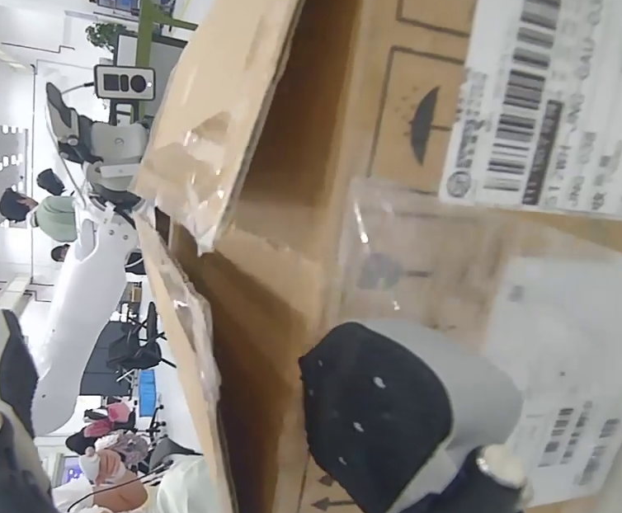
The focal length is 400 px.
In camera coordinates, the spot at 151,505 has a depth of 0.9 m.
Along the camera's viewing axis, the spot at 25,64 is 5.5 m out.
The spot at 7,91 has a depth from the camera of 5.5 m.
The distance between the lens and the spot at 93,13 is 5.1 m.
The camera sees the spot at 121,52 at a depth of 1.8 m.
